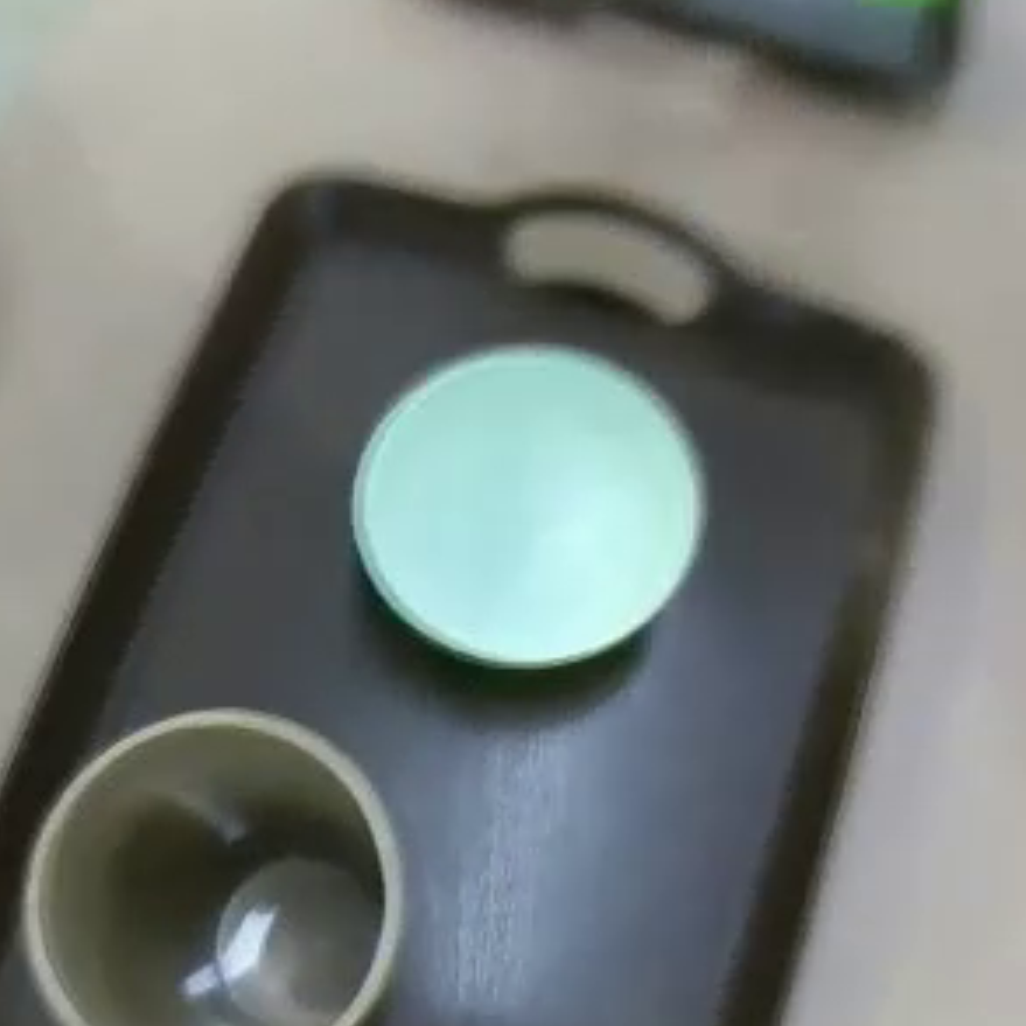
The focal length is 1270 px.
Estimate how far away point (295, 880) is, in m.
0.445
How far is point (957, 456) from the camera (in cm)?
47.8
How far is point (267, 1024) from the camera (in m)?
0.431
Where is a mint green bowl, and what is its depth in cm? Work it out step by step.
Pixel: (530, 488)
Edge pixels: (355, 507), (702, 507)
Size in the image = 702 - 355 = 347 px
Real size ~ 11.8 cm
Distance from the camera = focal length * real size / size in the image = 1270 * 11.8 / 347 = 43.2 cm
